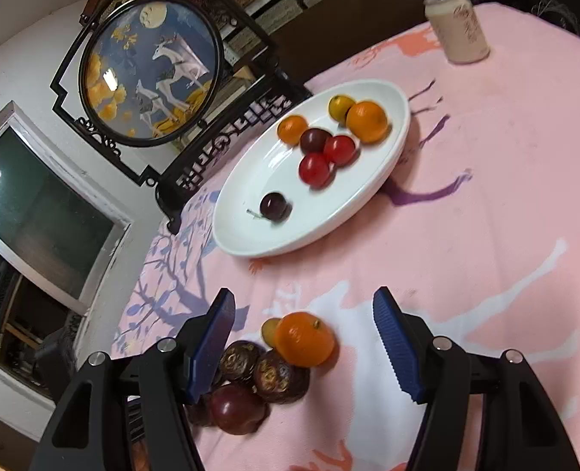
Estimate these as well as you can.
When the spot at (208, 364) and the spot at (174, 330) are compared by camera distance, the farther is the spot at (174, 330).
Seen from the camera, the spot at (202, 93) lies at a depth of 419 millimetres.
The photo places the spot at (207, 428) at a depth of 181 millimetres.
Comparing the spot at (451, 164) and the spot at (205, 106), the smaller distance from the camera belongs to the spot at (451, 164).
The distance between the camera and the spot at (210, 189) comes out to 489 millimetres.
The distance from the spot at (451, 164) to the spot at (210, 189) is 425 millimetres.
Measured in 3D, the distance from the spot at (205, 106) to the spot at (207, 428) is 492 millimetres.
